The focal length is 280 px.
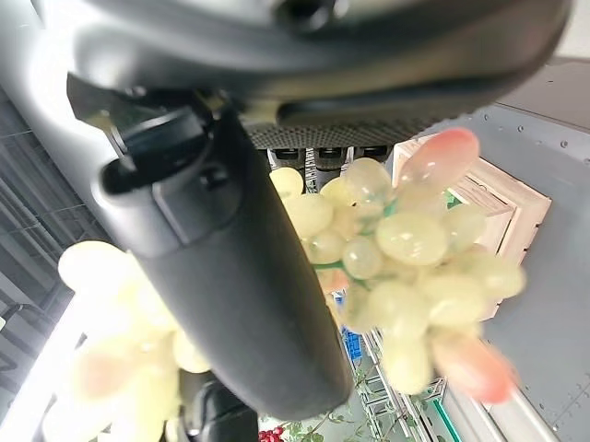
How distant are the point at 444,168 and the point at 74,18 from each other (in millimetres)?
108

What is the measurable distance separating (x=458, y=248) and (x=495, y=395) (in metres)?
0.06

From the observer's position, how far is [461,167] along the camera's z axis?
0.10m

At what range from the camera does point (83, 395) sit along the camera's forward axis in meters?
0.08

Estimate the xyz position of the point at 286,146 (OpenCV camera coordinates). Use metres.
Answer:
(-0.003, -0.027, 0.092)

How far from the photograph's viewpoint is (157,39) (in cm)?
4.0

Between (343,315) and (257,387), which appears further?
(343,315)

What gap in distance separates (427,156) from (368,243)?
0.142 feet

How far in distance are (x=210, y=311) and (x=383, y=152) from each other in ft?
0.30

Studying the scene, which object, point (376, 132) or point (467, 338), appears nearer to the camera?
point (376, 132)

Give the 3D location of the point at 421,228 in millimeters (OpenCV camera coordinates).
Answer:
(40, 0, 87)

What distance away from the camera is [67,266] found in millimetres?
107

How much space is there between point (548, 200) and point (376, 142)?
1.925 feet

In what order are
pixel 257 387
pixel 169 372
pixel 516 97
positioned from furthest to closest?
pixel 516 97 → pixel 169 372 → pixel 257 387

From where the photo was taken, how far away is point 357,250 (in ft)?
0.32

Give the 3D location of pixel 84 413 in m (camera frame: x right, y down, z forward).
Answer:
(-0.067, 0.059, 0.087)

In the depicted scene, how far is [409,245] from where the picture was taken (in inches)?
3.46

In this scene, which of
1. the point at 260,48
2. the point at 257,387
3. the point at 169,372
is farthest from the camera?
the point at 169,372

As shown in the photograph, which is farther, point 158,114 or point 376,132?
point 376,132

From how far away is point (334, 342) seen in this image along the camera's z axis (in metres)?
0.07

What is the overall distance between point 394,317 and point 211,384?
7.9 centimetres

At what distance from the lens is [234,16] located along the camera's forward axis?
0.126 ft

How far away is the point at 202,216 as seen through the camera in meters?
0.05
